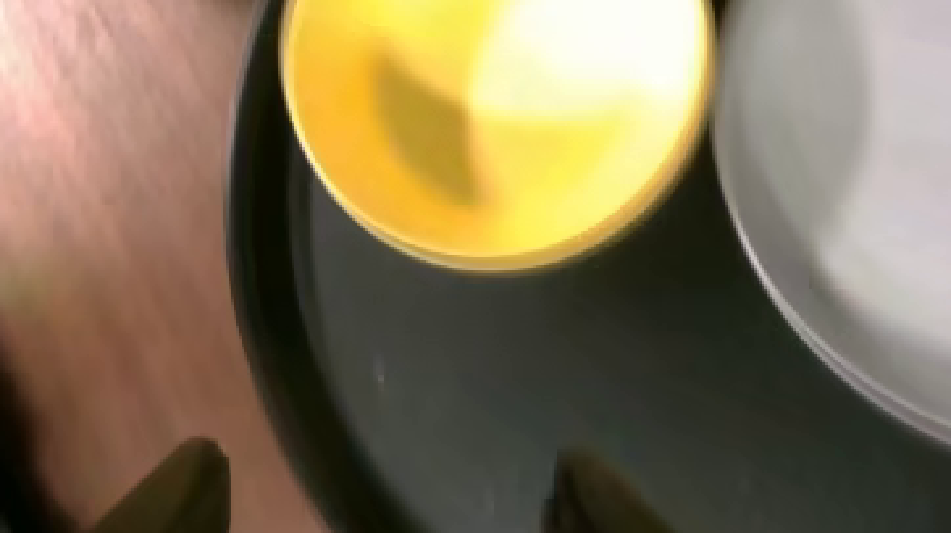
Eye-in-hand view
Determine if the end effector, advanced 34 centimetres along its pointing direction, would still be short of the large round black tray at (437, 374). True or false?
False.
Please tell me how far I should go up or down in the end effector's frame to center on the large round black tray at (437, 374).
11.3 centimetres down.
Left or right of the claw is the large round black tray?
Right.
